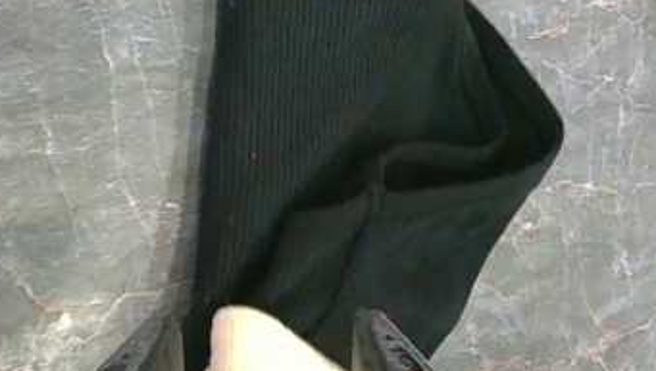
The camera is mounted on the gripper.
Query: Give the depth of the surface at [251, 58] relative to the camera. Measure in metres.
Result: 0.21 m
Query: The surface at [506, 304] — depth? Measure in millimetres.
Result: 287 mm
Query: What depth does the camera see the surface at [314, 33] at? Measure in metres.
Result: 0.22 m
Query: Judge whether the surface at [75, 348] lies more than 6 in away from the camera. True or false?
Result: True
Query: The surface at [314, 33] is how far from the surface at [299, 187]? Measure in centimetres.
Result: 4 cm
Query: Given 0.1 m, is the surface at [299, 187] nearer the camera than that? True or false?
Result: False
